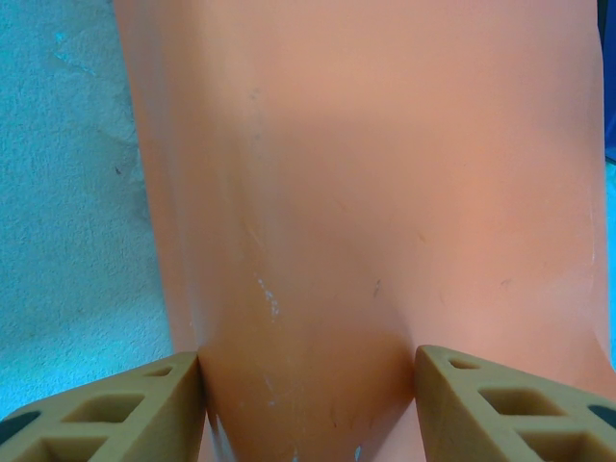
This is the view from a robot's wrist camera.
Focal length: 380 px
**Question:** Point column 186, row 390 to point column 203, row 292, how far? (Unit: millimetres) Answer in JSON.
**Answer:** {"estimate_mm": 23}

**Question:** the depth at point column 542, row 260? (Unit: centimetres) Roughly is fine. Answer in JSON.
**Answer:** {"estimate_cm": 12}

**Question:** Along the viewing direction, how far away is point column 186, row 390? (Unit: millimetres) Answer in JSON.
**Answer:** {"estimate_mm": 79}

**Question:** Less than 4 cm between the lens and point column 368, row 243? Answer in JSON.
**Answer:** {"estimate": false}

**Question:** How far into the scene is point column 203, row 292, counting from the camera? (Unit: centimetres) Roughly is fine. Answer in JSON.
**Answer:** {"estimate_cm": 7}

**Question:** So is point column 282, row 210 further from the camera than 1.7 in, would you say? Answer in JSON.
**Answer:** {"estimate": true}

